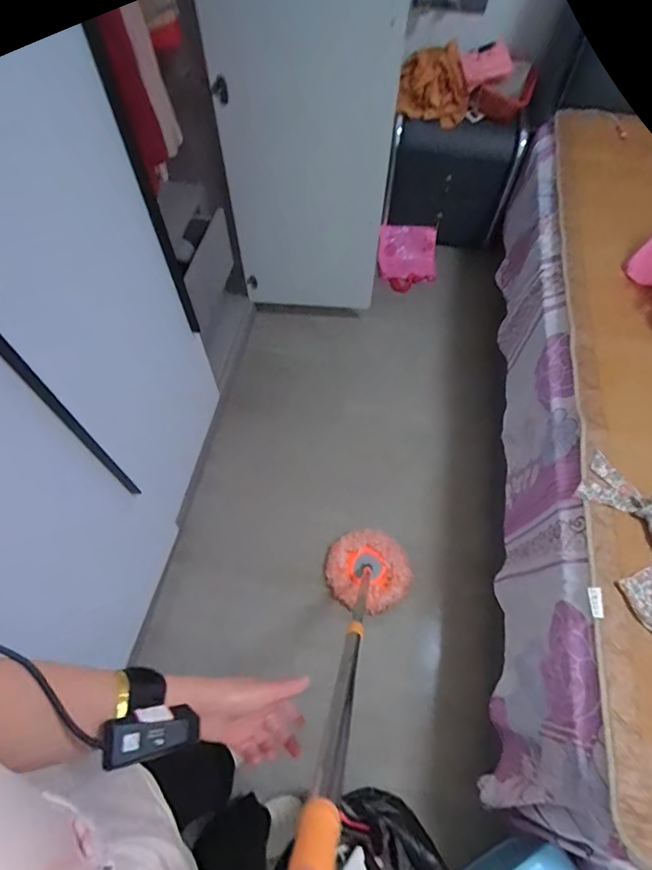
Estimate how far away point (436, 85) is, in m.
1.420
